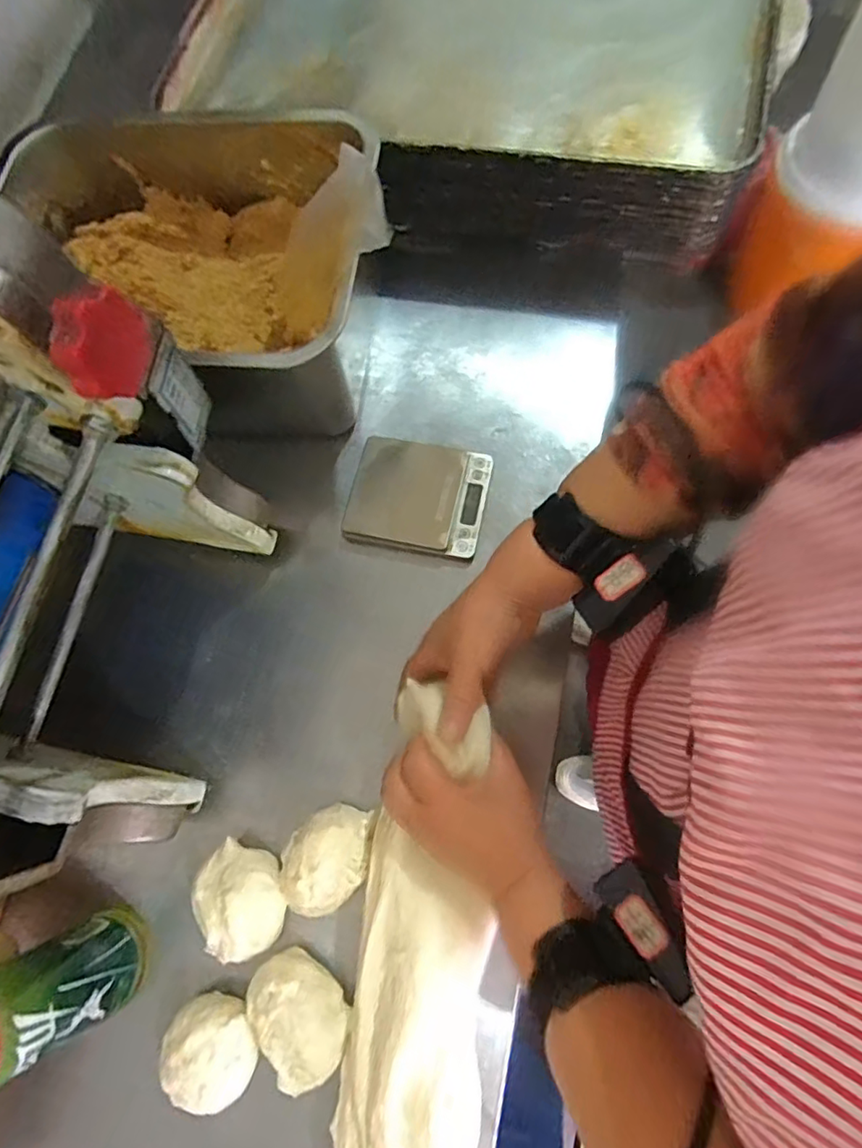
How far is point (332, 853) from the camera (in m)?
0.422
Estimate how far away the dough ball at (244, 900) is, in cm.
44.5
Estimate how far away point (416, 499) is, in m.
0.522
